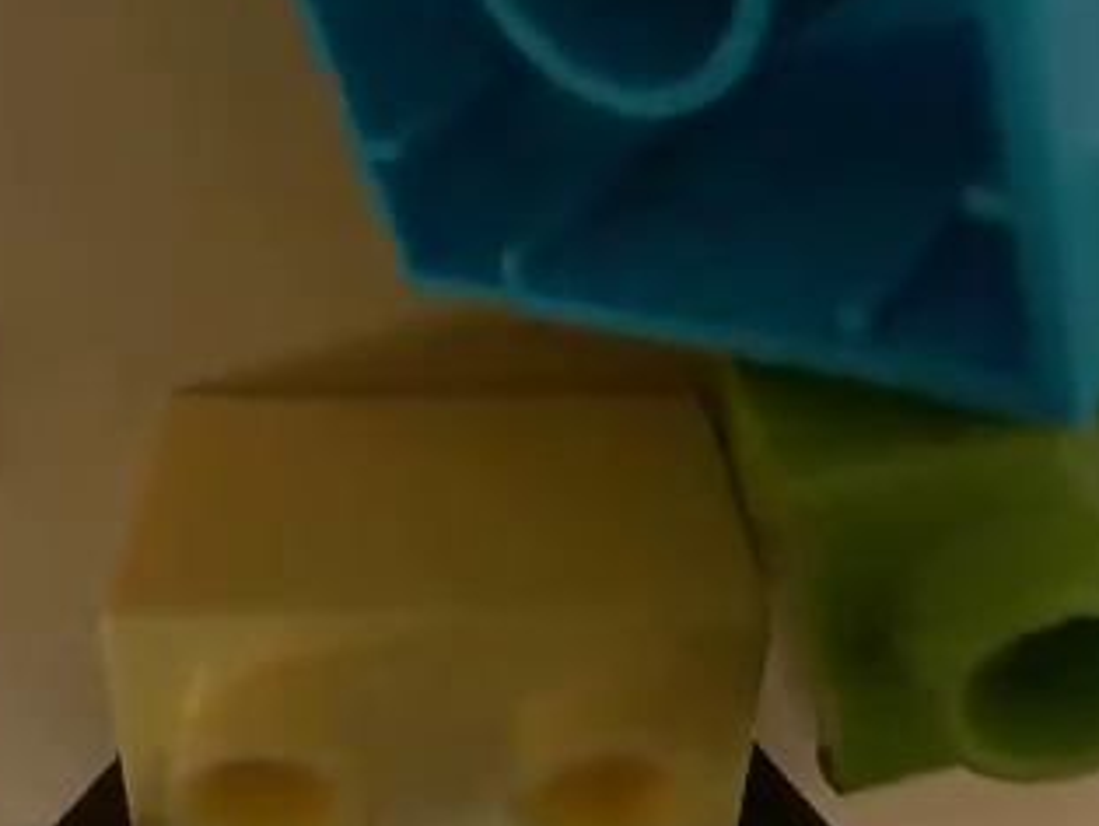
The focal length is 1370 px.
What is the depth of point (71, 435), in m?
0.08
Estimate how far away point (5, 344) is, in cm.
7.9
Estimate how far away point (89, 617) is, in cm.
8.9
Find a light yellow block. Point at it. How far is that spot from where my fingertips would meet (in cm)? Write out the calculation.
Where the fingertips would meet: pixel (432, 806), depth ≈ 9.5 cm
Light yellow block: pixel (439, 645), depth ≈ 6.4 cm
Forward = object depth - fingertip depth = 6.4 - 9.5 = -3.1 cm
Right of the fingertips ≈ 0.0 cm
Down from the fingertips ≈ -1.9 cm
Total distance = sqrt(forward^2 + right^2 + down^2) = sqrt((-3.1)^2 + 0.0^2 + (-1.9)^2) = 3.6 cm
